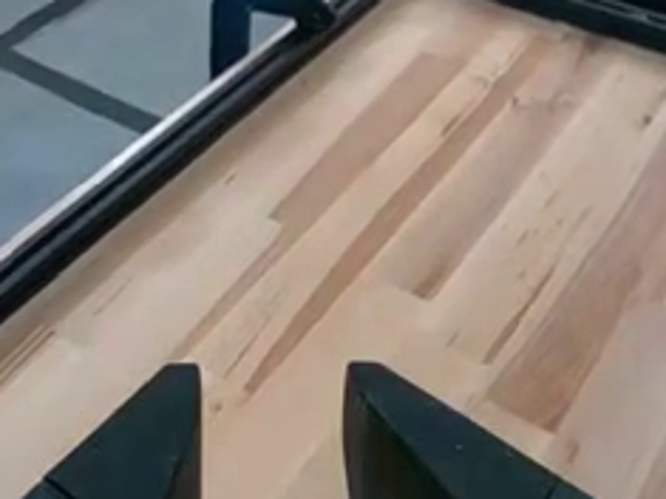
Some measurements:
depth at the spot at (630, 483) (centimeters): 46.2
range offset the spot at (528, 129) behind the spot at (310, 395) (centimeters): 18.2
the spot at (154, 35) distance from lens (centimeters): 236.6
